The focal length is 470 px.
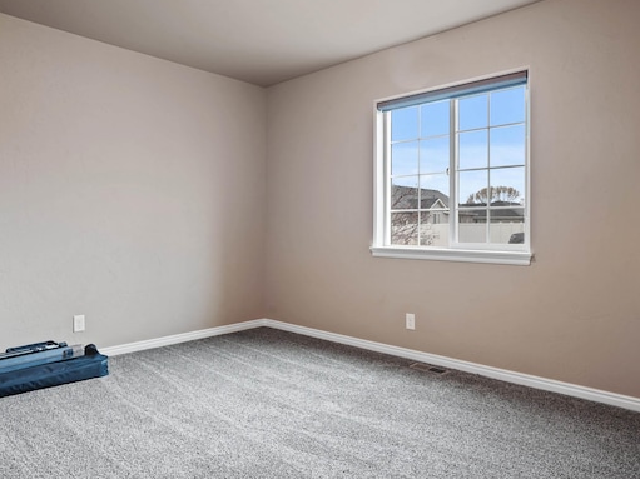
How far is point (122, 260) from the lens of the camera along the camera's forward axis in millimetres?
3776

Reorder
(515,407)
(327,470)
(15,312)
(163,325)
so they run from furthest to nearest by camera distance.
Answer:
1. (163,325)
2. (15,312)
3. (515,407)
4. (327,470)

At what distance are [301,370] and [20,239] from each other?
2167mm

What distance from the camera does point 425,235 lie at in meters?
3.70

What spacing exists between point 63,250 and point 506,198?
3218 millimetres

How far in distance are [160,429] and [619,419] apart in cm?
242

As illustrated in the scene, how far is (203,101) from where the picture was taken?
4276 millimetres

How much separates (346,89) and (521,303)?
2.28m

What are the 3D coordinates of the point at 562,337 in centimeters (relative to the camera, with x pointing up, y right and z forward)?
(-60, 150, 289)

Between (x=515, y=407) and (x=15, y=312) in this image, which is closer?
(x=515, y=407)

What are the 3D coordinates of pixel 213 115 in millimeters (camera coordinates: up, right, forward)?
(1170, -1003, 4357)

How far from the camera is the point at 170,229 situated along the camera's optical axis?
13.4 ft

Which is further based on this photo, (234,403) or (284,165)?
(284,165)

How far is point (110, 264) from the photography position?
371 centimetres

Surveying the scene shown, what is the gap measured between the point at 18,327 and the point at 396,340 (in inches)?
109

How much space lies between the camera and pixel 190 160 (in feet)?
13.8

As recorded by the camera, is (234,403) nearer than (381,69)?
Yes

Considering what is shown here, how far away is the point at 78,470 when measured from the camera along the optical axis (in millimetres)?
1968

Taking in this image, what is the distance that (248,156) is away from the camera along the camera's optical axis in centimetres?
467

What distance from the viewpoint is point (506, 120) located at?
321 cm

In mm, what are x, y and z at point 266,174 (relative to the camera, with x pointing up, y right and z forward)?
(680, -561, 4829)

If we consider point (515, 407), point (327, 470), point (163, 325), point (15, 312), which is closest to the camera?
point (327, 470)

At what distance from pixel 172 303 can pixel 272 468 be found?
7.86ft
